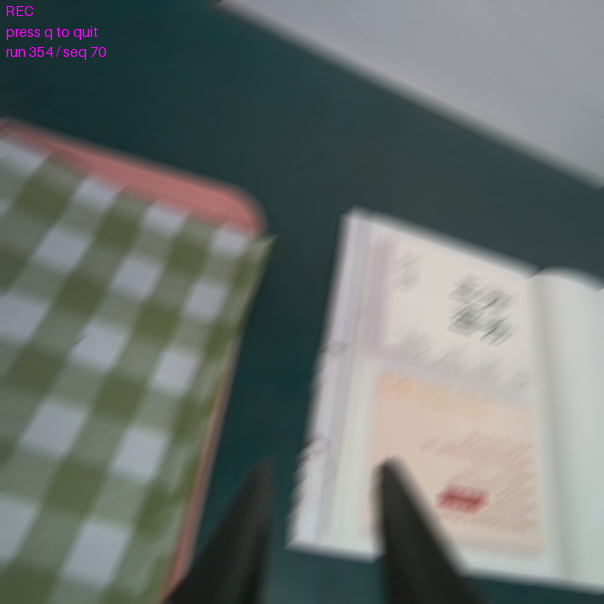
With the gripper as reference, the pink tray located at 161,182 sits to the left.
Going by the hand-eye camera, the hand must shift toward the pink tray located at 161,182 up.
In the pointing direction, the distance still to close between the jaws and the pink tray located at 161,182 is 20.3 centimetres.
